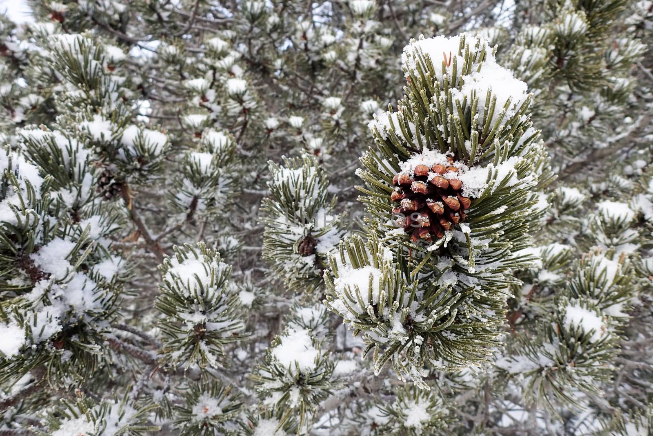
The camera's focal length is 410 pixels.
straight-line distance the brown branch seen at 140,224 to the brown pine cone seen at 429,201: 444mm
width of the brown pine cone seen at 429,201 in scene: 50mm
depth reading for the brown pine cone seen at 429,201: 255mm
